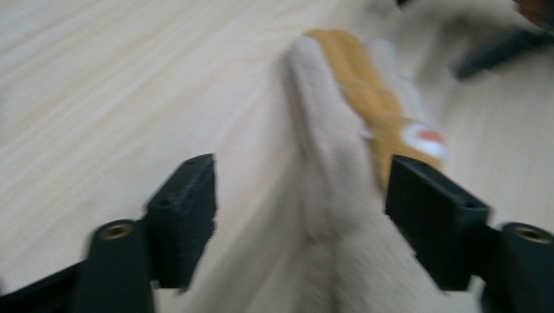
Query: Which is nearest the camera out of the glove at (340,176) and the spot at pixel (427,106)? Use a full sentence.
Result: Comparing the glove at (340,176) and the spot at pixel (427,106), the smaller distance from the camera belongs to the glove at (340,176).
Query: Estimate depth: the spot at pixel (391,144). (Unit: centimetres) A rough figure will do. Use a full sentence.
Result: Relative to the camera, the spot at pixel (391,144) sits at a depth of 15 cm.
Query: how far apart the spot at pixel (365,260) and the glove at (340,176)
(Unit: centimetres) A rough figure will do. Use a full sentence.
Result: Going straight from the spot at pixel (365,260) to the glove at (340,176) covers 5 cm.
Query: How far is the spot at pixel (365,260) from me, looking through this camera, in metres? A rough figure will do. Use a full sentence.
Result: The distance between the lens and the spot at pixel (365,260) is 0.15 m.
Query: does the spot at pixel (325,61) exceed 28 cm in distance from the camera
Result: No
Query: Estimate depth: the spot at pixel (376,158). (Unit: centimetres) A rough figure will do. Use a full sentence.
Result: The depth of the spot at pixel (376,158) is 16 cm.
